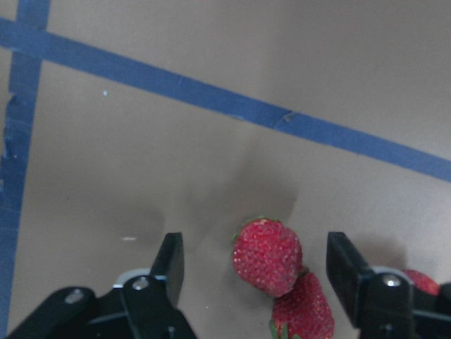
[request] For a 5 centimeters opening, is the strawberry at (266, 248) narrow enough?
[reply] yes
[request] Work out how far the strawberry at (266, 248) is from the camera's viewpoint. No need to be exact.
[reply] approx. 5 inches
